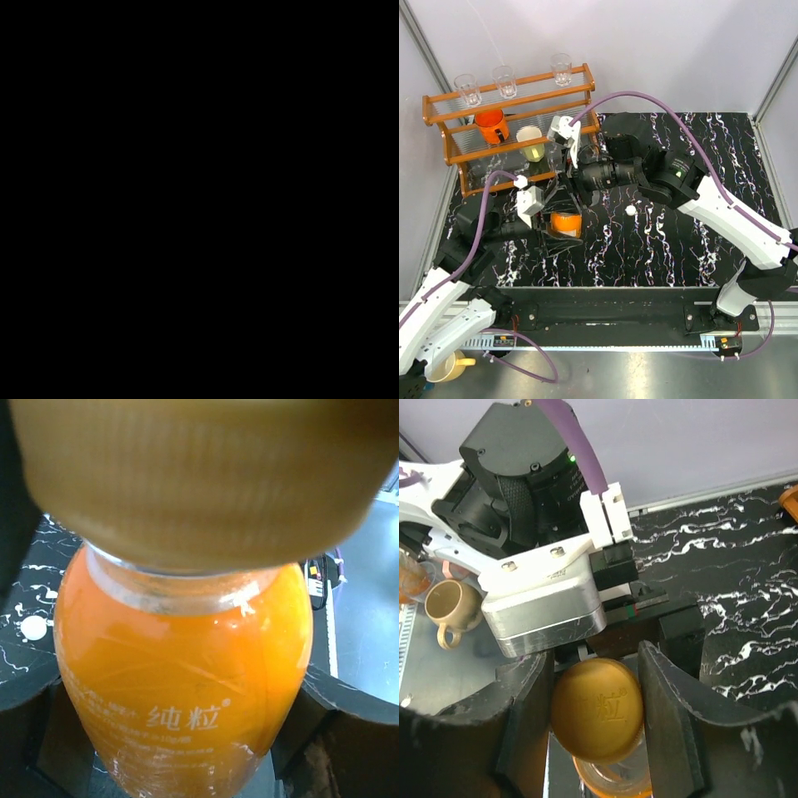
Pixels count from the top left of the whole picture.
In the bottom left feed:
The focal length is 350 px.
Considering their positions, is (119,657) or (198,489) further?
(119,657)

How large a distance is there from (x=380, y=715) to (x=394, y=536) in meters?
0.741

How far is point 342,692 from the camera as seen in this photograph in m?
0.087

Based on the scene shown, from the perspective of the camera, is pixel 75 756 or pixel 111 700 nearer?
pixel 111 700

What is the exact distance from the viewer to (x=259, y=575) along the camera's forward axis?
0.068 m

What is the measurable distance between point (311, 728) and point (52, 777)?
0.209 ft

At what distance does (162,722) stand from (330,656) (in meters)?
0.484

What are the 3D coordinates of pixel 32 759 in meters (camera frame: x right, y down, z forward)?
(-0.037, 0.036, 0.075)

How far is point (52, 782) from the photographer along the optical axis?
0.084 meters

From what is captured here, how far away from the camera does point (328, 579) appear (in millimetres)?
603

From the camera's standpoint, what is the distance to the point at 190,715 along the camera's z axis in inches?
2.79

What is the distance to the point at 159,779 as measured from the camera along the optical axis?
9.1cm

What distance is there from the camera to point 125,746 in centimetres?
8.2

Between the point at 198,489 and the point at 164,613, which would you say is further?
the point at 164,613

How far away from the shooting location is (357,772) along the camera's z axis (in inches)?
2.56

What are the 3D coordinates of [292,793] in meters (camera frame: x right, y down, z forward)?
(0.026, 0.055, 0.098)

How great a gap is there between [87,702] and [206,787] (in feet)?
0.144
